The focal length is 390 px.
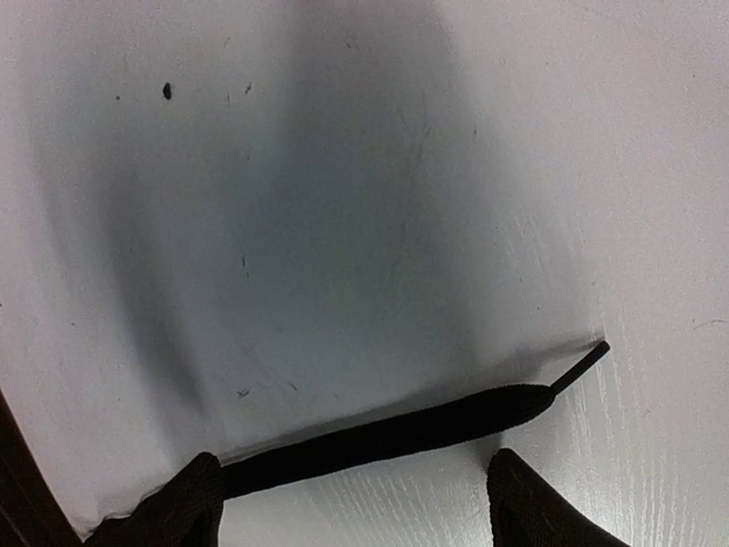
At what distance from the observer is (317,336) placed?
95 mm

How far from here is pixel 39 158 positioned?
3.84 inches

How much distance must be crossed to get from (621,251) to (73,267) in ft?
0.510

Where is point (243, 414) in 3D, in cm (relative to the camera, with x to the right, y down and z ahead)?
(-3.2, 3.9, 10.2)

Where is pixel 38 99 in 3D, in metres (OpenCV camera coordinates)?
(-0.108, -0.059, 0.094)

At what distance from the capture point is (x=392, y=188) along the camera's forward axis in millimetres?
86

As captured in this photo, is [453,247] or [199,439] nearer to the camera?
[453,247]

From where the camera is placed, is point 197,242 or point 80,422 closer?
point 197,242

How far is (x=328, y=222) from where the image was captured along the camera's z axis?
8.9cm

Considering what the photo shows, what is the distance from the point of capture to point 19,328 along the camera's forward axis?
0.368ft

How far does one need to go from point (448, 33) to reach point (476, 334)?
7.1cm

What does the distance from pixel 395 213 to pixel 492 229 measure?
0.022m

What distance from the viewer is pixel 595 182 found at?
7.9cm

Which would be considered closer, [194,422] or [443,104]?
[443,104]

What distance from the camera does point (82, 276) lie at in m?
0.102

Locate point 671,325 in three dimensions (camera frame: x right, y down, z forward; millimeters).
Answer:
(85, 14, 81)

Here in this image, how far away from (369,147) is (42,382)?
0.147 m

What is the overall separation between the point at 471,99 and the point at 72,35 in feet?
0.410

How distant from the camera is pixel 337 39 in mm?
81

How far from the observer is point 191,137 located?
90mm
